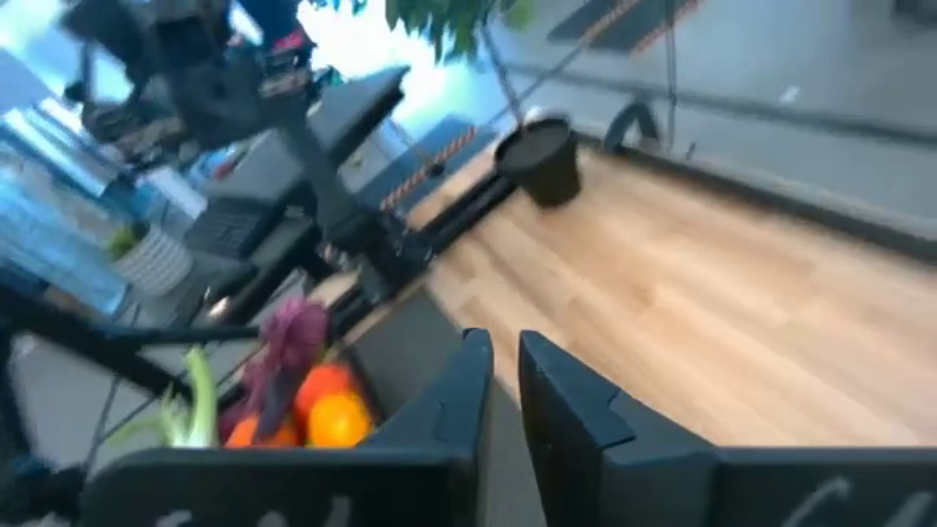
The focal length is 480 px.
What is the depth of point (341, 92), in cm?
121.8
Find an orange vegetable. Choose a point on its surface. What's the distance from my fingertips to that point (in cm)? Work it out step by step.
Where the fingertips would meet: at (510, 348), depth ≈ 10.9 cm
Orange vegetable: at (330, 379), depth ≈ 50.5 cm
Ahead = object depth - fingertip depth = 50.5 - 10.9 = 39.6 cm
Right of the fingertips ≈ -15.4 cm
Down from the fingertips ≈ 10.1 cm
Straight-line distance = sqrt(ahead^2 + right^2 + down^2) = sqrt(39.6^2 + (-15.4)^2 + 10.1^2) = 43.7 cm
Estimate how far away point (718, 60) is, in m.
2.206
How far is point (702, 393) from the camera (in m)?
0.429
